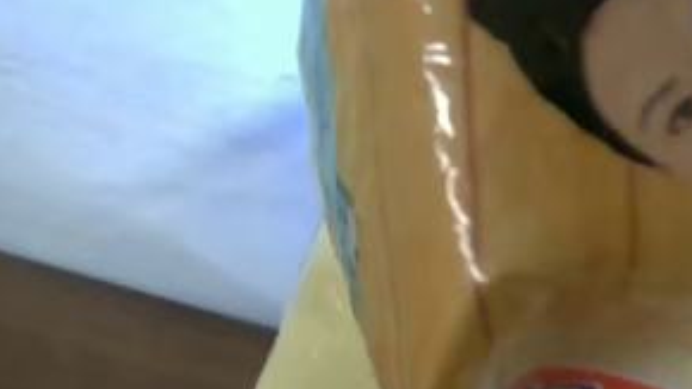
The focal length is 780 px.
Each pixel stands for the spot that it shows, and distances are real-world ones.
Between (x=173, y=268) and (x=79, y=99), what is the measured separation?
10.1 centimetres

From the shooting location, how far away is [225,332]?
373 mm

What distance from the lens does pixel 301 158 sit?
0.902ft

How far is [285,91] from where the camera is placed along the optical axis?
255 mm

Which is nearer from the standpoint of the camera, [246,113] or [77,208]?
[246,113]

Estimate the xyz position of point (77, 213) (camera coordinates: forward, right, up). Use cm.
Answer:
(39.6, -12.5, -0.9)

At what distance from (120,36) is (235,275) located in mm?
126

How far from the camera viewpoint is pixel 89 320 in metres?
0.403

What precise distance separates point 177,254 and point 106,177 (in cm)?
4.8

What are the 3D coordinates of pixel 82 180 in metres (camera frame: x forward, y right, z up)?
(0.370, -0.114, 0.006)

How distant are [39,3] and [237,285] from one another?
144mm

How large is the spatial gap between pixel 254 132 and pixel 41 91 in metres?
0.105

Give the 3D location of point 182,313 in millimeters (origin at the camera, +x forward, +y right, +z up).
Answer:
(390, -76, -58)

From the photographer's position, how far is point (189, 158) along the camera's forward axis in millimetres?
311

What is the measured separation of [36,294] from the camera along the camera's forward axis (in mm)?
427

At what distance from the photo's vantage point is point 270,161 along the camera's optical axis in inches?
11.23

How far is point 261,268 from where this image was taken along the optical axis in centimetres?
34.6

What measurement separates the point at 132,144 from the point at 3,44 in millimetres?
59

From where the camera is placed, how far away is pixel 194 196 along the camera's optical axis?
33.1cm
